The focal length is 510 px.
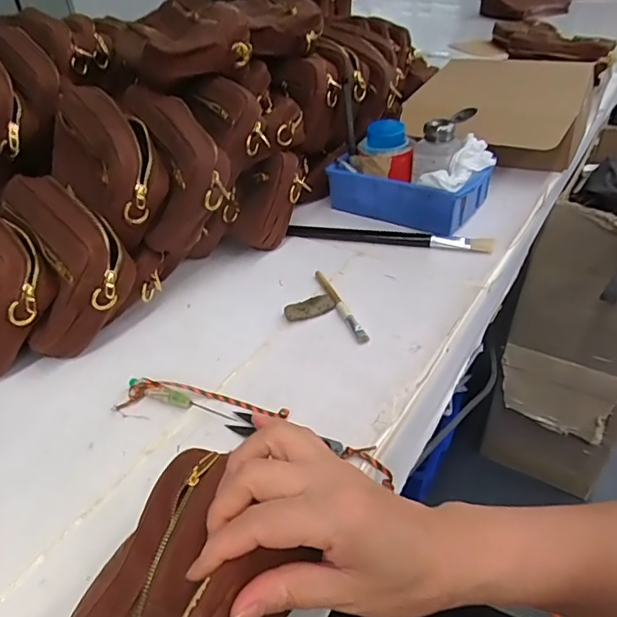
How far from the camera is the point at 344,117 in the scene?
71.4 cm

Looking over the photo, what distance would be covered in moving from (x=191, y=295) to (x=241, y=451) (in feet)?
1.120

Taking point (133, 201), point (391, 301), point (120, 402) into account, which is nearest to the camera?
point (120, 402)

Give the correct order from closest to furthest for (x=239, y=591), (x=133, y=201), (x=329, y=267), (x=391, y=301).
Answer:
(x=239, y=591), (x=133, y=201), (x=391, y=301), (x=329, y=267)

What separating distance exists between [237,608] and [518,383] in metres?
0.942

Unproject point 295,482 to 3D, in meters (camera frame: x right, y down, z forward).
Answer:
(-0.006, 0.086, 0.255)

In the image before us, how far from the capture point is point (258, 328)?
0.538m

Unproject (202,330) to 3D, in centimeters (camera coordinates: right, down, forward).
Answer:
(-11.1, 2.3, 53.6)

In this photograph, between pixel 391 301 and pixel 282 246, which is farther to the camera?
pixel 282 246

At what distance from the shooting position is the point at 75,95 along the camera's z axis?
1.883 ft

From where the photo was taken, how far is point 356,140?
751 millimetres

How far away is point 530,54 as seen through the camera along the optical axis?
3.548 feet

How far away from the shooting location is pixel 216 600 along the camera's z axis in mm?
233

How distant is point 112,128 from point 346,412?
0.374 meters

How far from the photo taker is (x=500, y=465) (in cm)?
121.8

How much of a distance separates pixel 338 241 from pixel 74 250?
31.7 centimetres

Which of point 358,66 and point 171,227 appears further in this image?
point 358,66

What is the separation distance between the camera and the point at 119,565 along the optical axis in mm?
305

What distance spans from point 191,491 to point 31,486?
0.560 ft

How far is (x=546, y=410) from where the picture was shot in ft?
3.420

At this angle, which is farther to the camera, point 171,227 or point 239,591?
point 171,227

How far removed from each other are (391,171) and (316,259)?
0.192 m

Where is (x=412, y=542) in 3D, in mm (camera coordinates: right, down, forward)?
(50, 112, 246)
